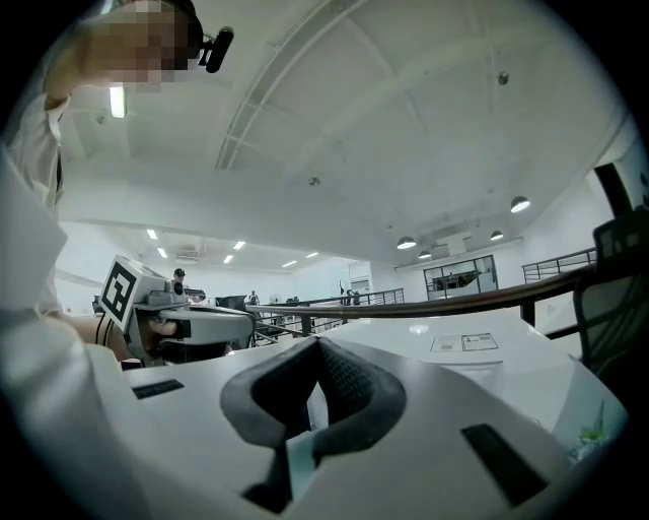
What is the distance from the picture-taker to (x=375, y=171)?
10.112 ft

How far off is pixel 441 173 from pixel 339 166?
2612 millimetres

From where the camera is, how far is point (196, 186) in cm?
201.9

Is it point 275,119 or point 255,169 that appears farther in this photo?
point 255,169

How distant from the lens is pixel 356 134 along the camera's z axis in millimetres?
2250

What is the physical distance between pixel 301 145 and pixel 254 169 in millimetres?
1025

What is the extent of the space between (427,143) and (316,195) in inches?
106.79

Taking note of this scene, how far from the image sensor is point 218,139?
170.9 centimetres

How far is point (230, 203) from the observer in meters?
2.43

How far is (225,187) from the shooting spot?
234.2cm

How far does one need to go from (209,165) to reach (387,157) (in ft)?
11.34

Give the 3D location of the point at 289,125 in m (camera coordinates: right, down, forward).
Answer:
(-0.556, -2.126, 1.948)

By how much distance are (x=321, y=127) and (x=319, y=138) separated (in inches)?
8.30

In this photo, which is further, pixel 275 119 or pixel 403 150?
pixel 403 150

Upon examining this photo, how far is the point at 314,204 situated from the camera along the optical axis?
360.2 cm

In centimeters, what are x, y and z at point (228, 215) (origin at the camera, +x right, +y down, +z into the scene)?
(-170.5, -77.6, 241.9)

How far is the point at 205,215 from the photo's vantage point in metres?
2.16

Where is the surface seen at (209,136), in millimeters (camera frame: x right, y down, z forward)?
(-1773, -1892, 1645)

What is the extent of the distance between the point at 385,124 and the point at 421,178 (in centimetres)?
184.2

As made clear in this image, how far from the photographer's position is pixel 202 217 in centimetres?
212.2
